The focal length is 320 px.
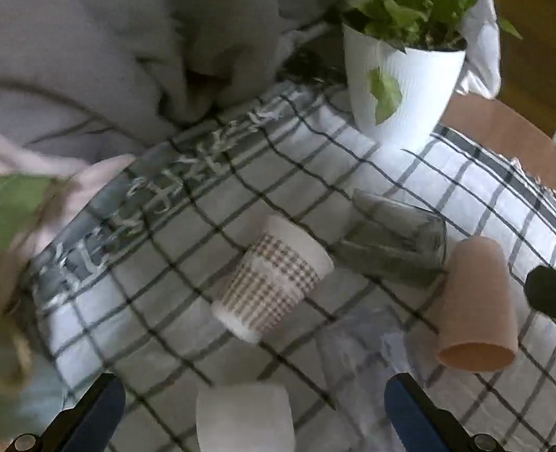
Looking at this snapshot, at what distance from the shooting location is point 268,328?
0.248 m

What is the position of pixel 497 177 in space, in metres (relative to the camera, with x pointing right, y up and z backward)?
(0.295, 0.080, -0.357)

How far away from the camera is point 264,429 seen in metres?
0.181

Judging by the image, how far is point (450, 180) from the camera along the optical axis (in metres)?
0.357

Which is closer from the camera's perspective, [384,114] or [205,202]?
[384,114]

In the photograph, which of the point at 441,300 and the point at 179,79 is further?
the point at 179,79

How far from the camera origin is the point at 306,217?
34.0cm

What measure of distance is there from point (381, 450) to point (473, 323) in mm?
115

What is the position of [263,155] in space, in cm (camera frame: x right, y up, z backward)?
(-1.8, 8.9, -40.0)

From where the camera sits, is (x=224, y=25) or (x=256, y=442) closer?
(x=256, y=442)

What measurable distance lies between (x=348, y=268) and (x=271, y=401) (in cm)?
15.4

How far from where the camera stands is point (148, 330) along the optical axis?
0.285m

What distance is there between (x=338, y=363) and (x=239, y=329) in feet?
0.265

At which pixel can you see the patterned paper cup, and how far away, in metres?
[272,286], 0.241 metres

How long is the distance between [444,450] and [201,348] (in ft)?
0.818

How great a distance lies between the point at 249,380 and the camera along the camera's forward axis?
25.3 cm

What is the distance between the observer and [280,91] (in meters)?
0.421

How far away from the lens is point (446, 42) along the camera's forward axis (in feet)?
0.942
